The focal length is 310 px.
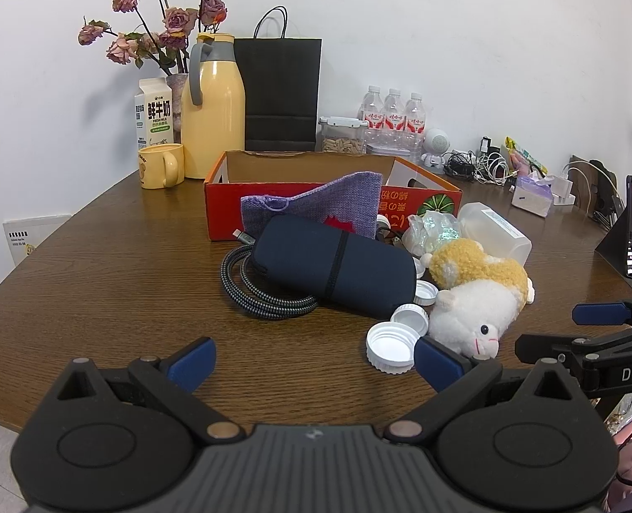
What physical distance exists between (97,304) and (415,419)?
292 mm

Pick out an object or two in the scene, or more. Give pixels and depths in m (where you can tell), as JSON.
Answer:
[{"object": "purple bag", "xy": [317, 201], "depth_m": 0.306}, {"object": "coiled cable", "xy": [259, 292]}]

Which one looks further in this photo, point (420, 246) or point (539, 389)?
point (420, 246)

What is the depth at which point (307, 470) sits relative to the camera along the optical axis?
0.155 feet

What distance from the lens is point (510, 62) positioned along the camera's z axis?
758 mm

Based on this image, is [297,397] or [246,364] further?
[246,364]

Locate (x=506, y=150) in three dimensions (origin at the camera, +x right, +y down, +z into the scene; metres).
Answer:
(0.649, -0.367, 0.879)

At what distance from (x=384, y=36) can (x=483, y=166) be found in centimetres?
49.9

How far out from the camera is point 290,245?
0.854 feet

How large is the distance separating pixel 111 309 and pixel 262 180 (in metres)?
0.383

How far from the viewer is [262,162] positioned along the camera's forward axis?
544 millimetres

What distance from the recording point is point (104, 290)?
261 mm

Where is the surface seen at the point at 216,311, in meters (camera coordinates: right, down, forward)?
(-0.084, 0.046, 0.253)

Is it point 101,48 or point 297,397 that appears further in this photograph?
point 101,48

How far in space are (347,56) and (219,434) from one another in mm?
915

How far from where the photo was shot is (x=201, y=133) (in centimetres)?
56.5

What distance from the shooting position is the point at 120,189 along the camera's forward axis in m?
0.554

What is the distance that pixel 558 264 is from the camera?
0.384 metres
